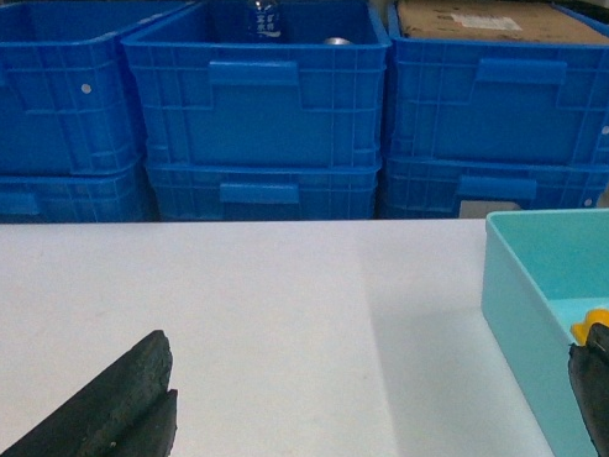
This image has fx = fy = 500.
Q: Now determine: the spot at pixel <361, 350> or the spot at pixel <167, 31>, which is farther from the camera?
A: The spot at pixel <167, 31>
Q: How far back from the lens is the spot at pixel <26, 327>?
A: 49.0 cm
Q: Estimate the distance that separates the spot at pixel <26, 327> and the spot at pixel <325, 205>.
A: 37.0 cm
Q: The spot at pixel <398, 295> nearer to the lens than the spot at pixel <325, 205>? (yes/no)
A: Yes
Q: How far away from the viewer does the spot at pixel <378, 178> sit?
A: 73.0 cm
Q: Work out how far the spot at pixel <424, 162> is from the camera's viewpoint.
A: 67.5 cm
